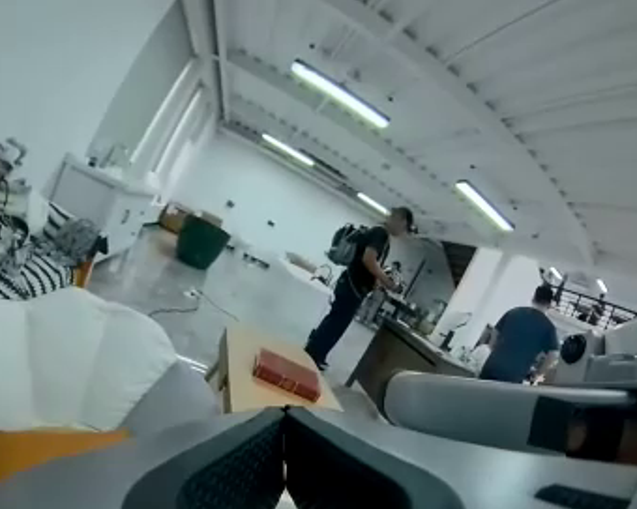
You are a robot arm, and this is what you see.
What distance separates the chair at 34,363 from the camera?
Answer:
Around 0.49 m.
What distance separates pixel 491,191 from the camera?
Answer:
Around 3.74 m.
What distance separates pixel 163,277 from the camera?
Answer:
Around 2.66 m.
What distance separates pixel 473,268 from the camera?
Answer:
Around 5.15 m.
